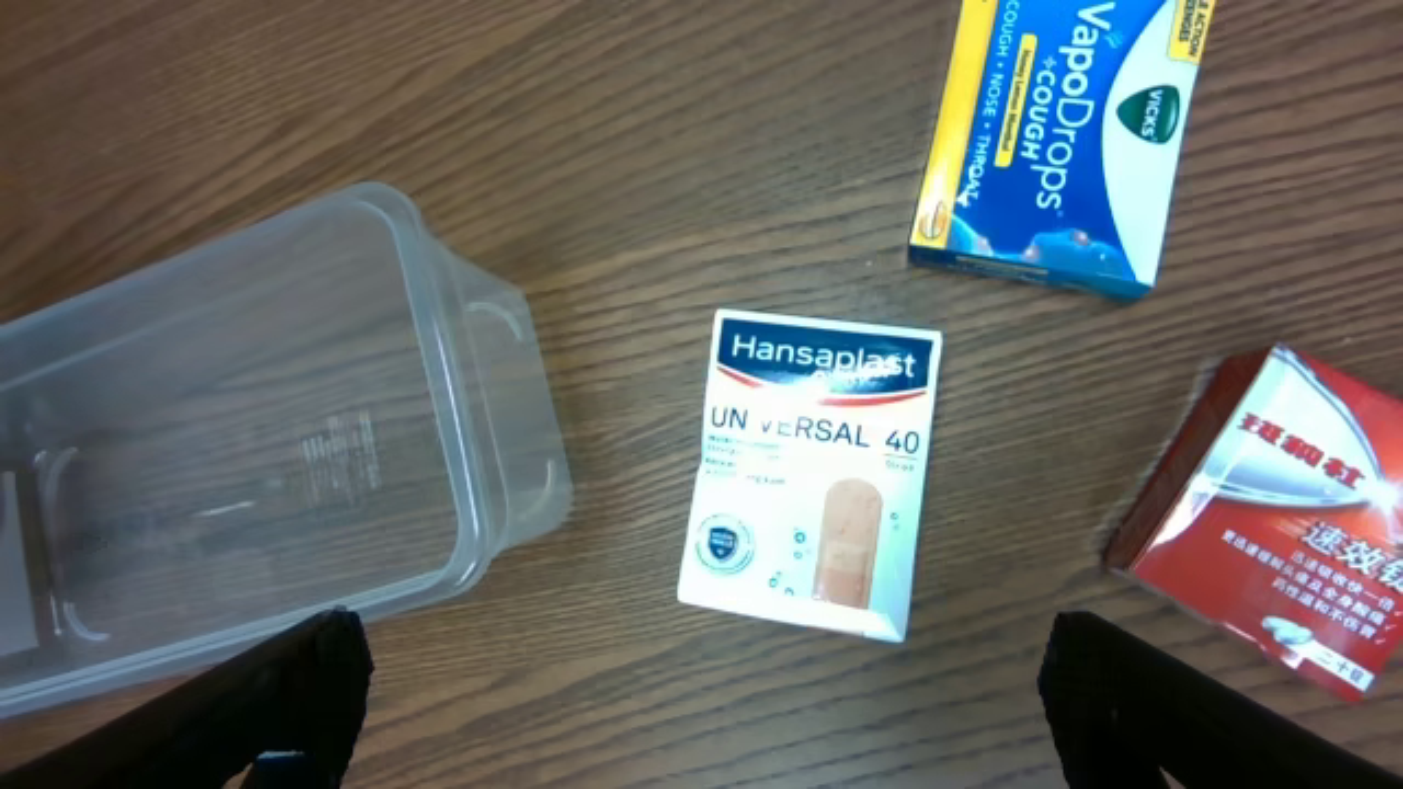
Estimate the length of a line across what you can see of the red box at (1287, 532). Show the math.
Real span ≈ 8.4 cm
Edge pixels: (1233, 629), (1368, 389)
Span in the image = √((1368 − 1233)² + (629 − 389)²) = 275 px
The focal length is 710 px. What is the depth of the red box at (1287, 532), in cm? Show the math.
Depth = focal length × real span ÷ span in the image = 710 × 8.4 ÷ 275 = 21.7 cm
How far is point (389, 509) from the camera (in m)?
0.325
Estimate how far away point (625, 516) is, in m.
0.299
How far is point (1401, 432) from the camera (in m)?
0.212
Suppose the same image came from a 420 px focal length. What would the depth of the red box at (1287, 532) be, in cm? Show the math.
Depth = focal length × real span ÷ span in the image = 420 × 8.4 ÷ 275 = 12.8 cm
